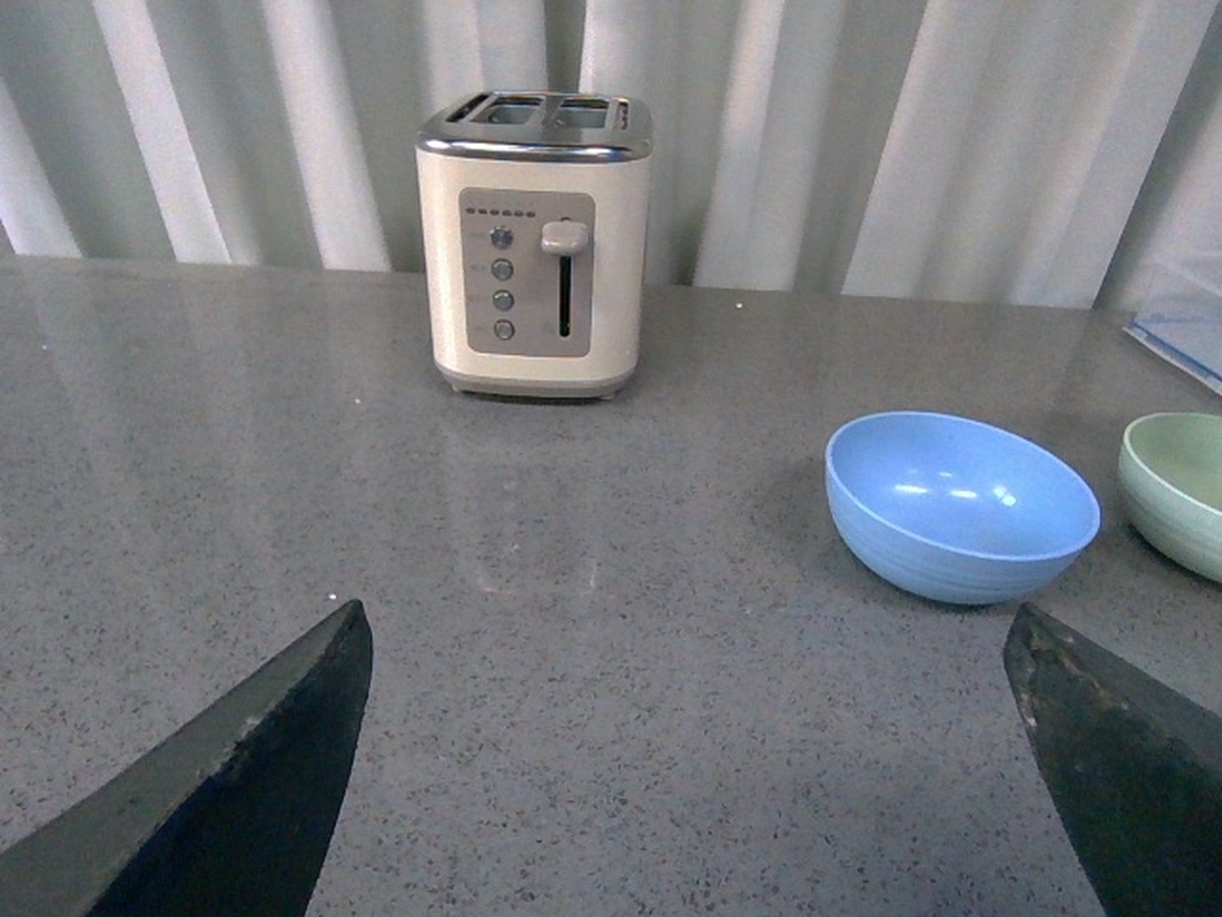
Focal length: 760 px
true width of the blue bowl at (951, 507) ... 4.8 in
